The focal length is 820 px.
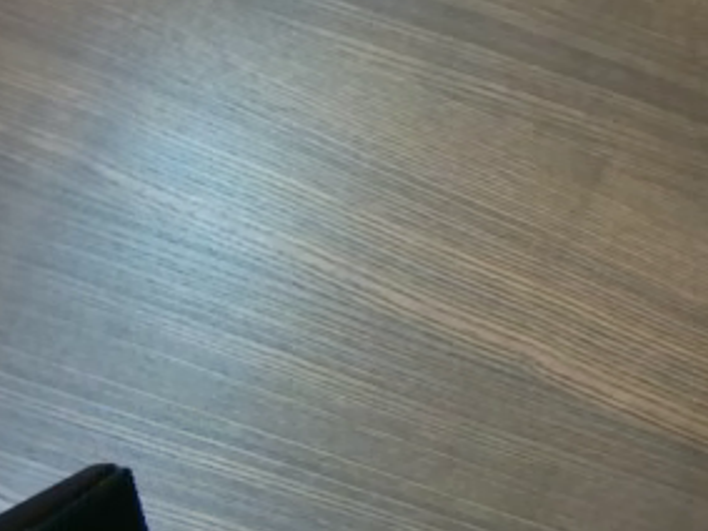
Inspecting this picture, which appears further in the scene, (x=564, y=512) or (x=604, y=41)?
(x=604, y=41)

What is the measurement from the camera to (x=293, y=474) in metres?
0.350

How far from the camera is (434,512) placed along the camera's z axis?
1.121 feet

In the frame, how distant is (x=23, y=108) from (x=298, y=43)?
0.390ft

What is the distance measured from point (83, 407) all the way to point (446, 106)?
19.5 cm

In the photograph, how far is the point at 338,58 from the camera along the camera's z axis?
1.216 feet

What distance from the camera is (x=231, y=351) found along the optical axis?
0.359m

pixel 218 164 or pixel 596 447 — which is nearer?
pixel 596 447

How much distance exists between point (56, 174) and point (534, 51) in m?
0.213

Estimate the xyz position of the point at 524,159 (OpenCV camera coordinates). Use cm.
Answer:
(7.6, -4.7, 35.6)

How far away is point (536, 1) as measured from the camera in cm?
36.4

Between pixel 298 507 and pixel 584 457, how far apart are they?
0.390 ft

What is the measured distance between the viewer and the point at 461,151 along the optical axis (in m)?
0.359

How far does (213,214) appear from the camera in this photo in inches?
14.45

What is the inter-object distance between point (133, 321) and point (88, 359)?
2.3 cm

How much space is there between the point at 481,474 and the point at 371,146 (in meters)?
0.149

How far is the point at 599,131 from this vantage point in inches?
13.92

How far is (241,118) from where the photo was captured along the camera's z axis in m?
0.371

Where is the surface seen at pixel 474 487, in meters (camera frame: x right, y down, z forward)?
(0.051, 0.092, 0.341)

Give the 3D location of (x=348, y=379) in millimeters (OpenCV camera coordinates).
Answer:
(0, 47, 352)

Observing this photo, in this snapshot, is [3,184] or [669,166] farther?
[3,184]
